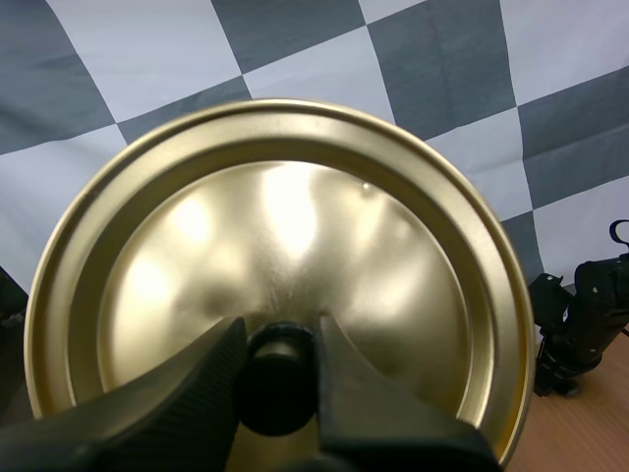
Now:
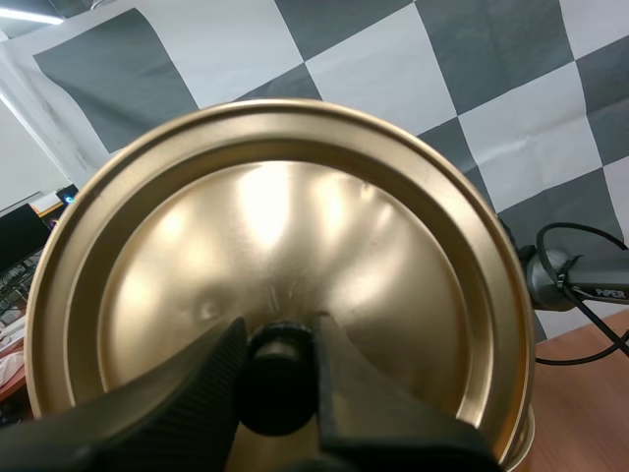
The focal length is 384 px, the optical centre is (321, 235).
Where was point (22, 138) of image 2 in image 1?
out of view
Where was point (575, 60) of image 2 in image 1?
[517, 106]
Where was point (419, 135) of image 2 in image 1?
hidden
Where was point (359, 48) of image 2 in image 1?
[304, 67]
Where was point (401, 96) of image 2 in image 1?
hidden
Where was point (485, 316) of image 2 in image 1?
moved
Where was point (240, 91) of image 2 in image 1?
[164, 100]
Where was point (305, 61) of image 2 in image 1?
[243, 73]
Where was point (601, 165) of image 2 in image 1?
[532, 209]
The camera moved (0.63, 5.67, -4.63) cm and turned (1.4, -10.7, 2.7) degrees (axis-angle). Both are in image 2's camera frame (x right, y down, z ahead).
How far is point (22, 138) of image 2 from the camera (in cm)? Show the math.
Same point in image 1: out of view, so can't triangulate
Depth by eye ≈ 356.2 cm
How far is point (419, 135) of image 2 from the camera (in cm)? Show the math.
Same point in image 1: hidden, so can't triangulate
Depth by eye ≈ 54.8 cm
